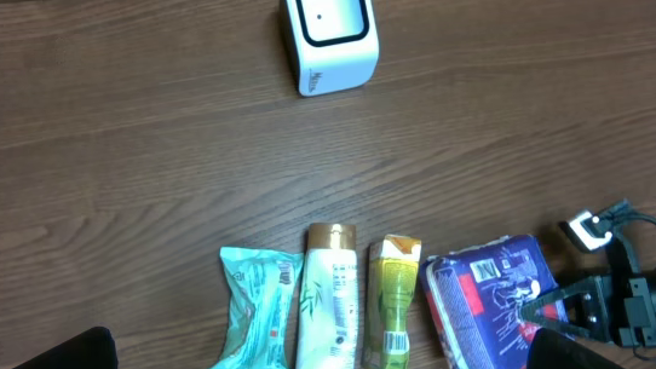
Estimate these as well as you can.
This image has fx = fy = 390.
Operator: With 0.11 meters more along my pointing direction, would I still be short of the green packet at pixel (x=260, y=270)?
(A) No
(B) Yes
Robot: B
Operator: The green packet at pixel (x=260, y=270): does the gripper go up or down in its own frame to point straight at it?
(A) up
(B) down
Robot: B
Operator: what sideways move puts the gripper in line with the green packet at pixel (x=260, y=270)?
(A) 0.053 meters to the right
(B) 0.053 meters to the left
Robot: B
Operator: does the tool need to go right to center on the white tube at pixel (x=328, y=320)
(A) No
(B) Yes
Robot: B
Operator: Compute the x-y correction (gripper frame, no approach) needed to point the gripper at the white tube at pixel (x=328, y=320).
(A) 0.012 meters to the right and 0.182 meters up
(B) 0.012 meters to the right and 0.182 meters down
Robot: B
